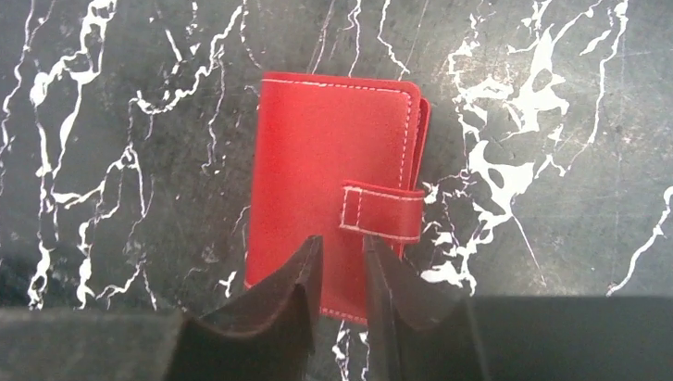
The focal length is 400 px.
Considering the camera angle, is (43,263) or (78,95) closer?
(78,95)

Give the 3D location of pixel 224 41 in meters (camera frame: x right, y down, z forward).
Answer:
(-0.055, -0.073, 0.198)

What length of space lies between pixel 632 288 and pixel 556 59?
0.098 m

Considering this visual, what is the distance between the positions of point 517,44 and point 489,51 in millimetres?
11

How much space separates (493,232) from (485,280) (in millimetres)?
23

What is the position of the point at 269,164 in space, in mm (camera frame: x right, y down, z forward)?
(-29, -11, 179)

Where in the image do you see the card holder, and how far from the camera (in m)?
(330, 155), 0.168 m

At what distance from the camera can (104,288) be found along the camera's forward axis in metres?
0.247

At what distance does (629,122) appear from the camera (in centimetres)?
15.2

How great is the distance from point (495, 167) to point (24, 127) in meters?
0.270

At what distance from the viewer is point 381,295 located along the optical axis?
8.7 centimetres

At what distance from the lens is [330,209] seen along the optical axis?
17.2 cm

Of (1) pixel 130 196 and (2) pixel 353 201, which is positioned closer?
(2) pixel 353 201

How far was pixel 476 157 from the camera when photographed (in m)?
0.171

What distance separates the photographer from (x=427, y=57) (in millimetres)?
170

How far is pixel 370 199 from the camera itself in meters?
0.164

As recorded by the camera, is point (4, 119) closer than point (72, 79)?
No

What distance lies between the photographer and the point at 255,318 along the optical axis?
7.3cm
